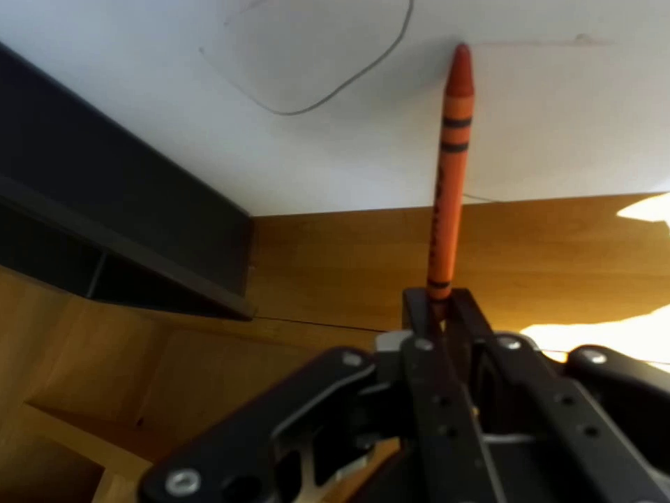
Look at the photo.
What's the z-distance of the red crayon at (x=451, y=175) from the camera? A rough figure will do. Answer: 13 centimeters
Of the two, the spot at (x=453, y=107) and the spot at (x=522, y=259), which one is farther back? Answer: the spot at (x=522, y=259)
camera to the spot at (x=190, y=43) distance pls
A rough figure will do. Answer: 15 centimeters
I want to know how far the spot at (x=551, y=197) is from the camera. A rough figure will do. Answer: 17 centimeters
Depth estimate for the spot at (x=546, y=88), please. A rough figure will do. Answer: 13 centimeters
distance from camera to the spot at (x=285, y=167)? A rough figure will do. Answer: 20 centimeters
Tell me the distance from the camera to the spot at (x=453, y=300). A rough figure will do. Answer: 16 centimeters
